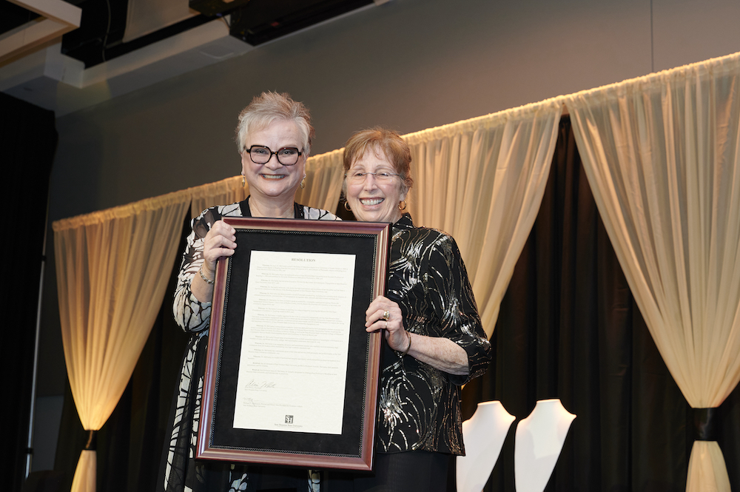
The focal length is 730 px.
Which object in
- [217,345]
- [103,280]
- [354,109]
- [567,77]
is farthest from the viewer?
[103,280]

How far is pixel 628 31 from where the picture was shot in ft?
12.9

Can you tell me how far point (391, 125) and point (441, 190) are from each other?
0.92 m

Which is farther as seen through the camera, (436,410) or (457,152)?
(457,152)

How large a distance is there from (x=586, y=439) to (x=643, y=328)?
0.60 meters

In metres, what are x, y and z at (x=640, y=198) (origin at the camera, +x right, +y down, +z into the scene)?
(1.28, -0.22, 3.45)

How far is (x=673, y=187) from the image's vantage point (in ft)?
11.0

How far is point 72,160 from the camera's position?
23.6 feet

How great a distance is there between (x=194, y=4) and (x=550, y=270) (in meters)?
2.97

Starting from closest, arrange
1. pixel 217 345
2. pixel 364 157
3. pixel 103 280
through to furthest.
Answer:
pixel 217 345, pixel 364 157, pixel 103 280

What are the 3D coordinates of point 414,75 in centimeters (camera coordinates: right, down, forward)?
(30, -114, 488)

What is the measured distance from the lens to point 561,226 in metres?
3.91

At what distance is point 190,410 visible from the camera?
1.74m

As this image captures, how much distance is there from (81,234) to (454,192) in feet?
12.6

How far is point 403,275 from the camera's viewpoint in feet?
5.85

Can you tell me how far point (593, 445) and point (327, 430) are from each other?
93.0 inches

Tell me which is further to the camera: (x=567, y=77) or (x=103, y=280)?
(x=103, y=280)

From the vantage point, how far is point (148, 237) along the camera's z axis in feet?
19.6

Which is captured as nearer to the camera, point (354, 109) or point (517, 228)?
point (517, 228)

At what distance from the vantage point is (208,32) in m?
5.80

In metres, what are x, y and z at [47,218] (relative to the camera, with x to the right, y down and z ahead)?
(-3.24, -0.28, 7.32)

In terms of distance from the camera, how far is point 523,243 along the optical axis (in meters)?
3.75

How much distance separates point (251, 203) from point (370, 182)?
327 mm
